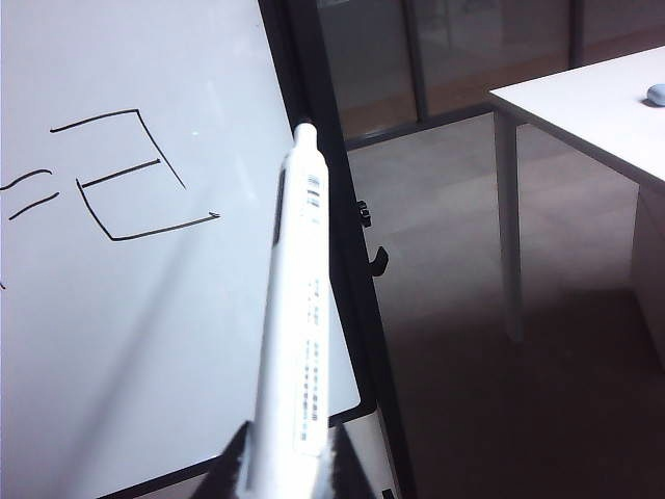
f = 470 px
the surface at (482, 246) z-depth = 2.0 meters
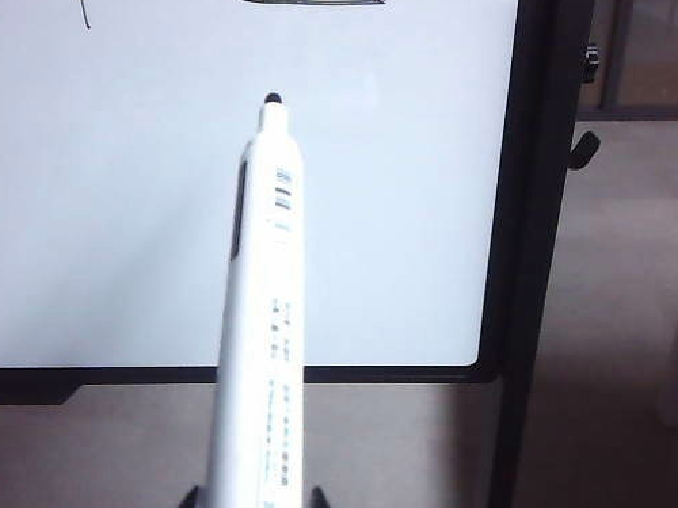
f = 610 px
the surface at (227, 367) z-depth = 0.1 meters
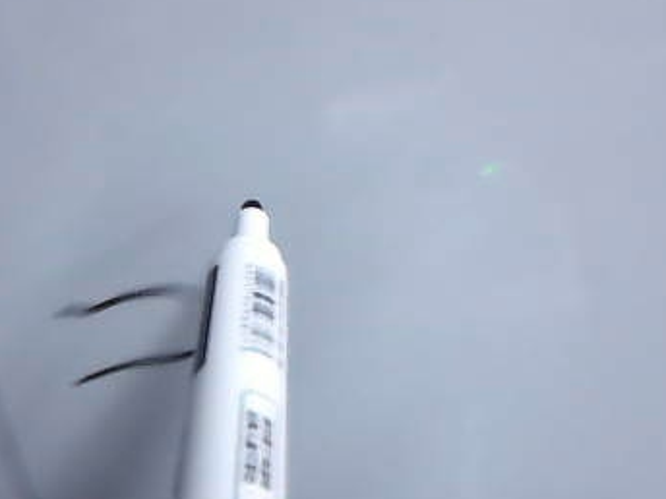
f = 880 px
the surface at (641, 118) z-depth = 0.2 meters
